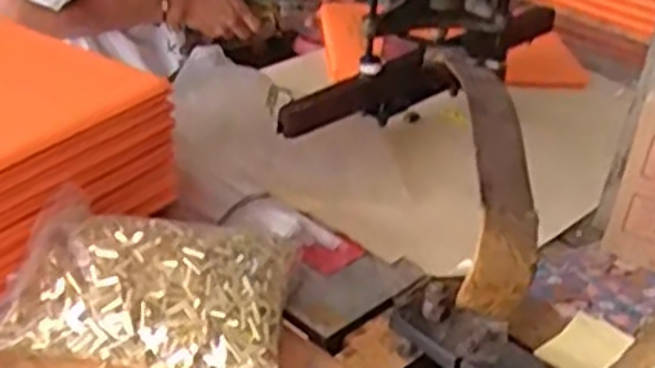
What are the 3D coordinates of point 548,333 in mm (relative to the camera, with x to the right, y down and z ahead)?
(189, 129, 750)

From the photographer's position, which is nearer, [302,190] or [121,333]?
[121,333]

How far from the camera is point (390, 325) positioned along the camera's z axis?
2.413ft

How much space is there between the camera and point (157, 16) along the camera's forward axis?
1250 mm

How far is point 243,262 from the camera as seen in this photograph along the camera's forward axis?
0.70 meters

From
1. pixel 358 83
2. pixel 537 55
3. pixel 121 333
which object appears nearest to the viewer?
pixel 121 333

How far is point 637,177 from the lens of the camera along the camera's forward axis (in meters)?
0.80

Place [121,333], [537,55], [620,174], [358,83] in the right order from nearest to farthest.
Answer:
[121,333] < [620,174] < [358,83] < [537,55]

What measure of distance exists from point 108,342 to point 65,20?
68.2 cm

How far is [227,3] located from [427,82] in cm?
42.6

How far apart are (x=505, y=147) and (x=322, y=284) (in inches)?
7.93

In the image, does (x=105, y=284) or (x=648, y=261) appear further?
(x=648, y=261)

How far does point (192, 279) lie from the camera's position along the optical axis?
0.67 m

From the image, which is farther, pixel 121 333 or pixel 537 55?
pixel 537 55

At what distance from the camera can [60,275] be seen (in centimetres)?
70.4

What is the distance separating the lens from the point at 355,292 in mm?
779

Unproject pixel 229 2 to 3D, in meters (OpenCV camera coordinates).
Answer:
(-0.145, -0.264, 1.284)

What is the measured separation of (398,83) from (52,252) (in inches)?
16.86

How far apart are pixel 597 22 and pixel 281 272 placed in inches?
34.16

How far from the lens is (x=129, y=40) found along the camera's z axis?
128.3cm

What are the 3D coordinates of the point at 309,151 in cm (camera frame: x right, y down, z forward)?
(-2.0, -3.3, 90.2)

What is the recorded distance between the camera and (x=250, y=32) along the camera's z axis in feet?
4.34
